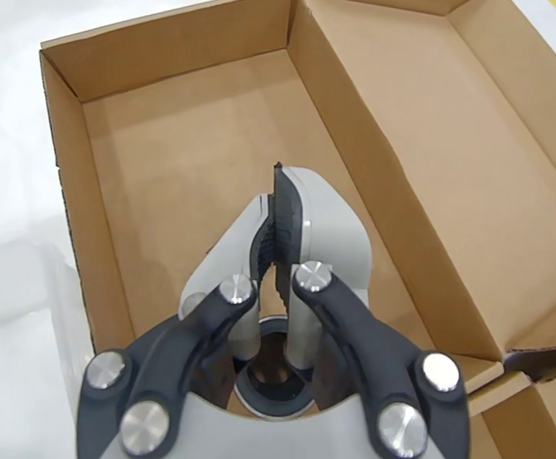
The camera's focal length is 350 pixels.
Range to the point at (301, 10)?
0.275 metres
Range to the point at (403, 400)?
0.065 metres
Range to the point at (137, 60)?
0.280 metres
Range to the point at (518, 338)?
0.203 metres
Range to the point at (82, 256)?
0.205 metres
